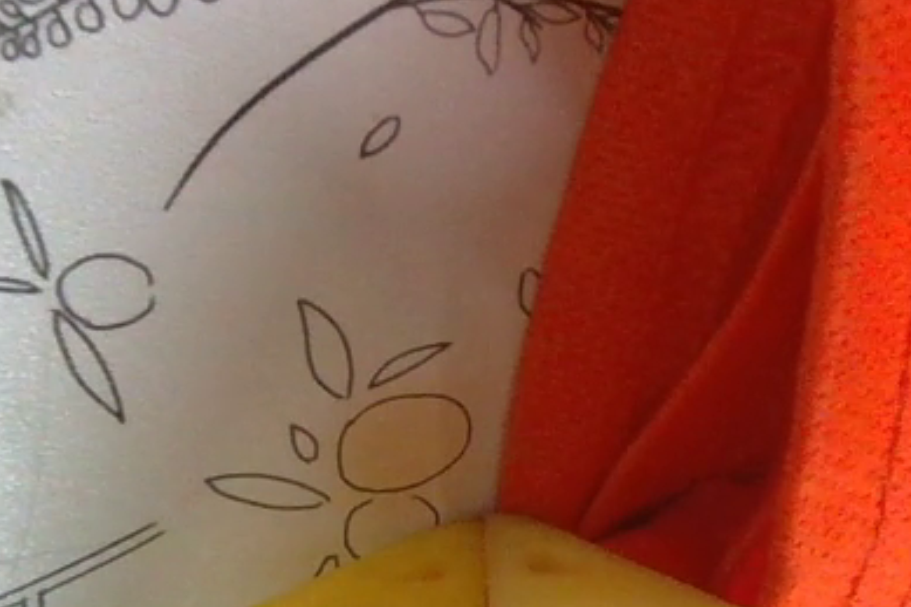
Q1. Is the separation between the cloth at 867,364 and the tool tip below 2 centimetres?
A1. no

